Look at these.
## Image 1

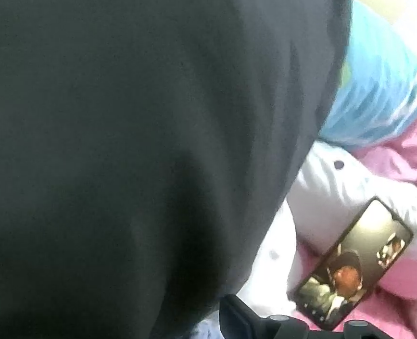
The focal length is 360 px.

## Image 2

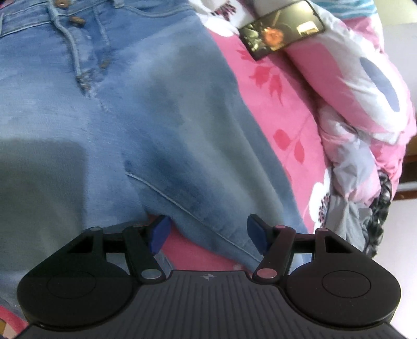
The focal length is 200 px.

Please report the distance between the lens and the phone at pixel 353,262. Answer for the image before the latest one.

~14.4 inches

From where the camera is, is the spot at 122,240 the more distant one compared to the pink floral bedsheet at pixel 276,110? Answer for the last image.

no

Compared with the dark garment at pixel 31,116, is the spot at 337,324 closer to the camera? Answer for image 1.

no

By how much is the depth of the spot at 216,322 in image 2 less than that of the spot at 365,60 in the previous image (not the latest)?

13.8 inches

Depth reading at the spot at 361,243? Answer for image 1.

~14.3 inches

